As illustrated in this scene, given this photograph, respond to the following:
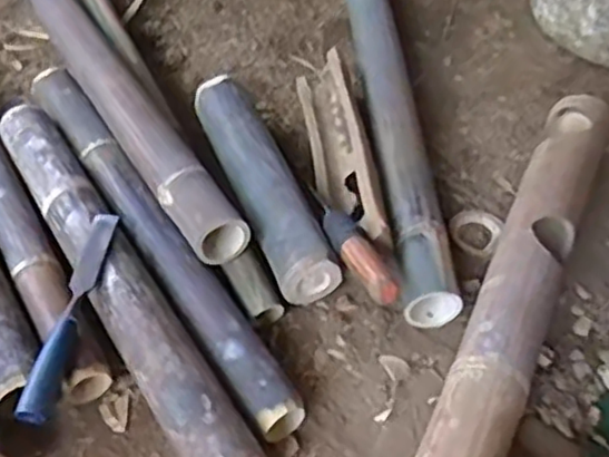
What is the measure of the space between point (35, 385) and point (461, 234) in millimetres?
480

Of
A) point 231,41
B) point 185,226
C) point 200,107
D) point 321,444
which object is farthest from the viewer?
point 231,41

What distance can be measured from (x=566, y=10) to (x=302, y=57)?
35.4cm

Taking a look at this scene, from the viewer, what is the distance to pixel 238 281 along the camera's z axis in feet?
2.53

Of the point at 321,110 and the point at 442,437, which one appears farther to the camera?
the point at 321,110

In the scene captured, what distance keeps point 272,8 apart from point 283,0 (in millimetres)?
24

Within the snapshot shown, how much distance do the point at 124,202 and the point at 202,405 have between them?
0.28m

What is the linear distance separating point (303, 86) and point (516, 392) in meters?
0.52

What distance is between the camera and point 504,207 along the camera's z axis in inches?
35.55

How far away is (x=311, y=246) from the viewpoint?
2.475ft

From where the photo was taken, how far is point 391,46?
1.00 metres

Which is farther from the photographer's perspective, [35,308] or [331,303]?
[331,303]

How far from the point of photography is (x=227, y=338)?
2.302ft

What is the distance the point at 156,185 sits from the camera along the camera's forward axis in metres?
0.80

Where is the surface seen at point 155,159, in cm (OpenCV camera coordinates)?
(-15.8, -7.0, 81.4)

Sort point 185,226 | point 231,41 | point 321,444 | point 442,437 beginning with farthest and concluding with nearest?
point 231,41 > point 185,226 > point 321,444 > point 442,437

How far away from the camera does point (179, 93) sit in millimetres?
1004

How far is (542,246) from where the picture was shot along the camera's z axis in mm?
763

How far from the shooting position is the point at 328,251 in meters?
0.77

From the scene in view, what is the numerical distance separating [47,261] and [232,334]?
20.6 centimetres

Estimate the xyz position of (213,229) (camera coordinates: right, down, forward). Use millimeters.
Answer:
(-90, 2, 750)

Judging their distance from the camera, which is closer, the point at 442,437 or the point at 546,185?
the point at 442,437

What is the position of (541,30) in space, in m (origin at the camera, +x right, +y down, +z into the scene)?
(0.327, -0.269, 1.105)
